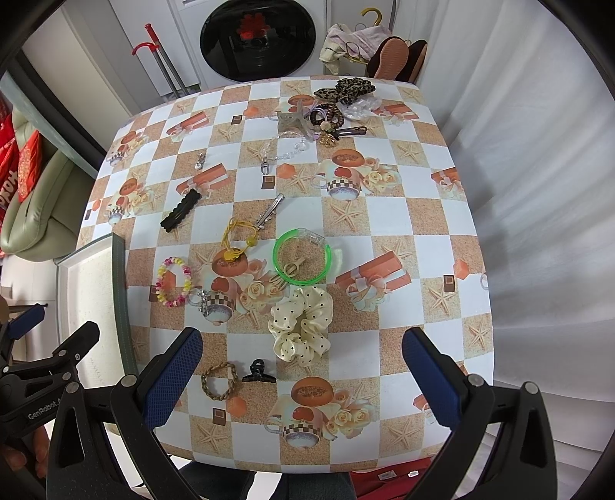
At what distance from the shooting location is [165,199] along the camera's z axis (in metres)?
0.36

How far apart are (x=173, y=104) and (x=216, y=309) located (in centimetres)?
51.4

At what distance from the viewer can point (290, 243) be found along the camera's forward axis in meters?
0.33

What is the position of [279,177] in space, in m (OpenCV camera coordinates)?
(-0.034, -0.133, 0.354)

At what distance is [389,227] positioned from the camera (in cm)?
32.5

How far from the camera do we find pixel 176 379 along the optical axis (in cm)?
8.0

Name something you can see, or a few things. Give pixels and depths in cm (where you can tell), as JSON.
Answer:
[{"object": "colourful bead bracelet", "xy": [174, 283]}, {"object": "clear chain", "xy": [285, 152]}, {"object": "yellow hair tie", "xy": [236, 240]}, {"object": "silver clip", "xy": [271, 212], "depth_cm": 33.2}, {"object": "braided brown band", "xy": [219, 381]}, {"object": "cream dotted scrunchie", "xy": [302, 324], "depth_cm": 26.7}]

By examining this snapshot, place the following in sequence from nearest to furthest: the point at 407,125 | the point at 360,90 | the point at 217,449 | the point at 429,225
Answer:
the point at 217,449, the point at 429,225, the point at 360,90, the point at 407,125

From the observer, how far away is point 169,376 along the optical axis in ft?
0.25

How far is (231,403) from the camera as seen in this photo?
26.9 centimetres

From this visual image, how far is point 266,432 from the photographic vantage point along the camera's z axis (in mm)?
255

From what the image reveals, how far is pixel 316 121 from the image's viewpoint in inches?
14.62

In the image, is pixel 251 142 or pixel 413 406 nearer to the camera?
pixel 413 406

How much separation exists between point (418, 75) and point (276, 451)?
109.3 centimetres

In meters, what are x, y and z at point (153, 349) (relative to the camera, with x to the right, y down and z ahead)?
(-0.226, 0.131, 0.291)

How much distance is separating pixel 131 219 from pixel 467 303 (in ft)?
1.92

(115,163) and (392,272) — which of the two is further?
(115,163)

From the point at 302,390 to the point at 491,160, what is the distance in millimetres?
661
